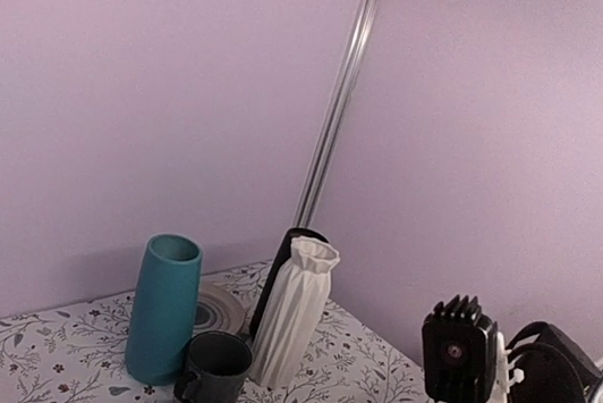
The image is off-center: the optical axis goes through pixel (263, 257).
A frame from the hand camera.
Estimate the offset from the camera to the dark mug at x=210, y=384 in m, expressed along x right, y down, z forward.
-0.069, 0.166, 0.484
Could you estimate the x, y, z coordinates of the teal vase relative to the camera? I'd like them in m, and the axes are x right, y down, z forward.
-0.117, 0.045, 0.461
